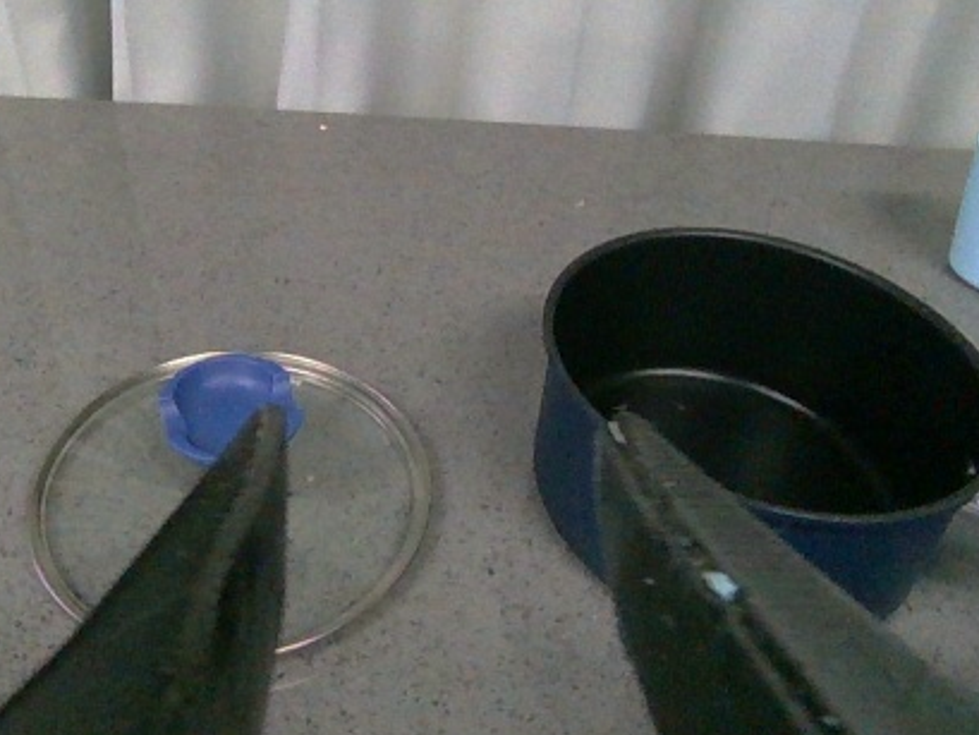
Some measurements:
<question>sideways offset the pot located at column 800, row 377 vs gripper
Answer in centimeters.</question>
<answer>20cm right</answer>
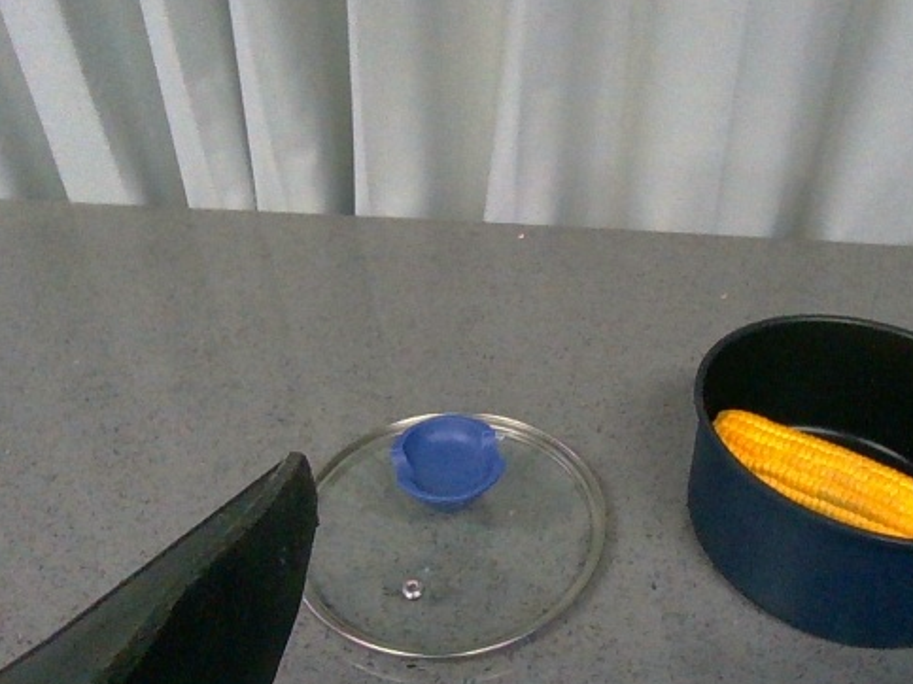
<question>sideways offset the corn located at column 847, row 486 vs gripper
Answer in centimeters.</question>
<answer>14cm right</answer>
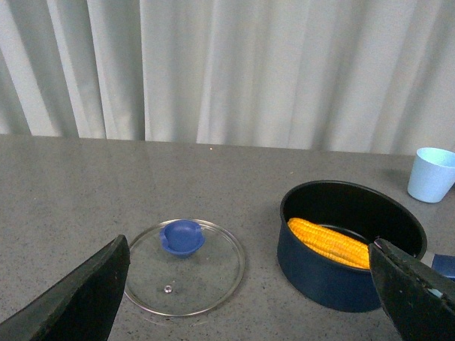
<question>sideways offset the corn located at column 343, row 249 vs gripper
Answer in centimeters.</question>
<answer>14cm right</answer>
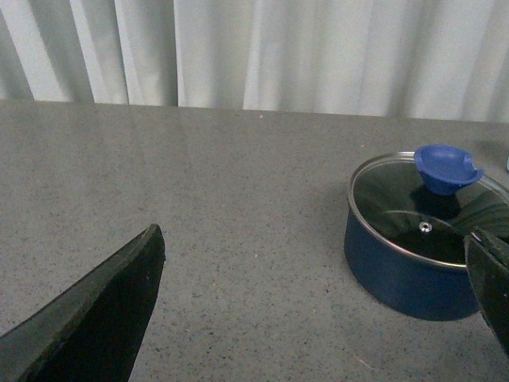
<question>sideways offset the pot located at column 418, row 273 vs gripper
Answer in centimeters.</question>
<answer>11cm right</answer>
